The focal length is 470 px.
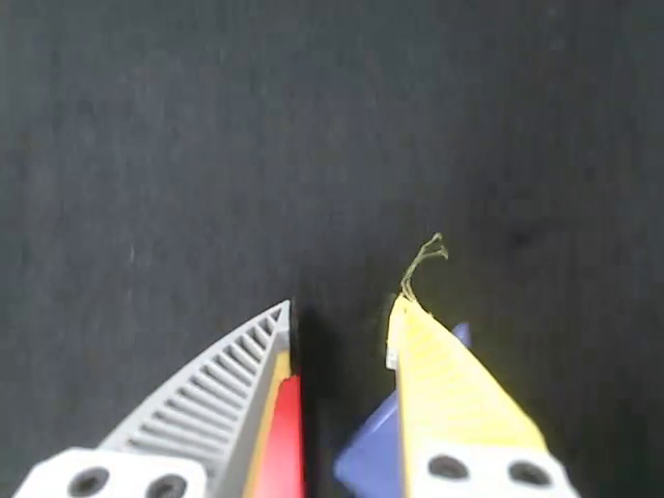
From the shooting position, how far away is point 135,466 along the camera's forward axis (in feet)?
0.230

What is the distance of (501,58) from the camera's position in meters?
0.128

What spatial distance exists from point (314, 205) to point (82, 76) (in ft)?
0.243

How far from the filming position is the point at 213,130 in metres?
0.131

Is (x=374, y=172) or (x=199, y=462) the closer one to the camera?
(x=199, y=462)

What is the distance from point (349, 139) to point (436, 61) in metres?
0.032

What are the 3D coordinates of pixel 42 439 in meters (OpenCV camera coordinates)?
(-0.077, 0.054, 0.131)

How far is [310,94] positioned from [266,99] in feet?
0.041

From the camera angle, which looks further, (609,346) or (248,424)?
(609,346)

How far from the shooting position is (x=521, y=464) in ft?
0.241

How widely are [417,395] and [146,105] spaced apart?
0.339ft

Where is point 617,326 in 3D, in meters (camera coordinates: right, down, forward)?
(0.079, 0.022, 0.127)

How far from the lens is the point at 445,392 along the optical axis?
0.303 ft

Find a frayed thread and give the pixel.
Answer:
(417, 259)

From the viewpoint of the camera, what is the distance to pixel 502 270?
12.8 centimetres

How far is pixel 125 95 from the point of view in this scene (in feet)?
0.432

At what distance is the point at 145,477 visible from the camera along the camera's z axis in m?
0.068
